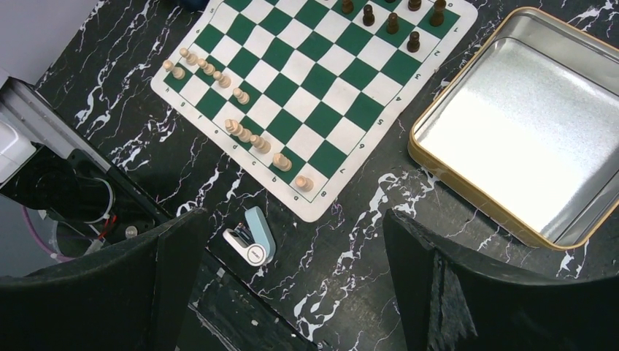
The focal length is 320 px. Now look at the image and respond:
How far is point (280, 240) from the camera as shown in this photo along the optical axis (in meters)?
0.394

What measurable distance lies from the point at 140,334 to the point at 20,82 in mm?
697

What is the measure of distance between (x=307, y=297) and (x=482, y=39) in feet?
1.222

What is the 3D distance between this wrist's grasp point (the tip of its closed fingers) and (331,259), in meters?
0.241

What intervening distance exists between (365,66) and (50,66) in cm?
56.7

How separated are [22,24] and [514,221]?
76.1 cm

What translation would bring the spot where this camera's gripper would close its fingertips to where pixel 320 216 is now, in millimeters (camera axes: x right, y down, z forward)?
(21, 28, 237)

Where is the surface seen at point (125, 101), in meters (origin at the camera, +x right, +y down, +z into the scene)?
(-0.285, -0.120, 0.487)

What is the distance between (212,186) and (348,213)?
7.37 inches

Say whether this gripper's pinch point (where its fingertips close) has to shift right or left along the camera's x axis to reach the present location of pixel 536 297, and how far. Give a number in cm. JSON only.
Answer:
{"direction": "right", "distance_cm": 4.4}

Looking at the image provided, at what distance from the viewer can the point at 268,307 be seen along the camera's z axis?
0.389 meters

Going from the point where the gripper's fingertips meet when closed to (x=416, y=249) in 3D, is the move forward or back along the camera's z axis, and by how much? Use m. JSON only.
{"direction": "back", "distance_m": 0.044}

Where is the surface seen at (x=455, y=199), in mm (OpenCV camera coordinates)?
(163, 23, 354)

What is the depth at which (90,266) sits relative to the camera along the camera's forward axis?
77 millimetres

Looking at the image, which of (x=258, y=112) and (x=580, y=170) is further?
(x=258, y=112)

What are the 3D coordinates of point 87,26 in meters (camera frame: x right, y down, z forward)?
(-0.380, -0.259, 0.533)

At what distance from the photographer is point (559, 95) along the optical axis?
0.344 m

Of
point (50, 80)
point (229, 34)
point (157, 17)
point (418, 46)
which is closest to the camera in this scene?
point (418, 46)

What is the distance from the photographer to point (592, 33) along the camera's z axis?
0.350 metres

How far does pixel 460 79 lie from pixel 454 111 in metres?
0.037

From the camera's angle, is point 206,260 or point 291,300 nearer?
point 291,300

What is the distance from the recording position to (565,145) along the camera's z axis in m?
0.335

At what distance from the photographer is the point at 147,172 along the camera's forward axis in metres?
0.456

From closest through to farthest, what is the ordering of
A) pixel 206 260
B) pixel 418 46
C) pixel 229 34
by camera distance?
pixel 418 46 < pixel 206 260 < pixel 229 34

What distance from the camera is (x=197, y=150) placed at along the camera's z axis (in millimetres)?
442

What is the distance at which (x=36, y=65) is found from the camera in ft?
1.846

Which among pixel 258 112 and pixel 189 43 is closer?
pixel 258 112
